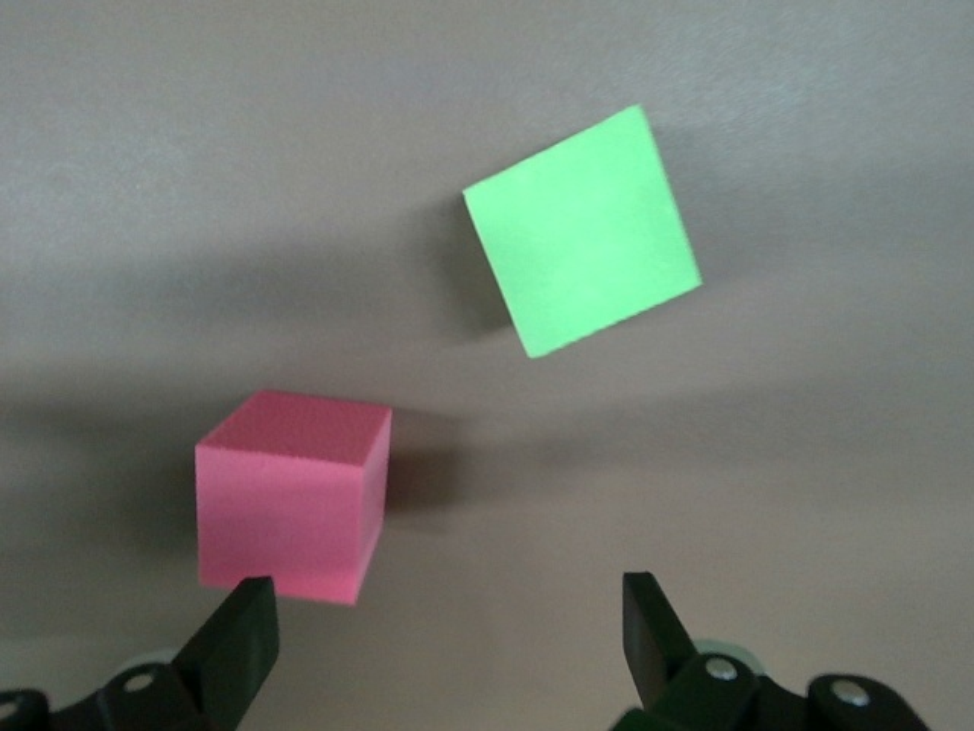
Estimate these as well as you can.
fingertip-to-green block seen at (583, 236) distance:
4 inches.
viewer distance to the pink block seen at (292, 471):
8 inches.
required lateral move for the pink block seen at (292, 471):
Left.
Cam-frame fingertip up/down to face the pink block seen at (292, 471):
Up.
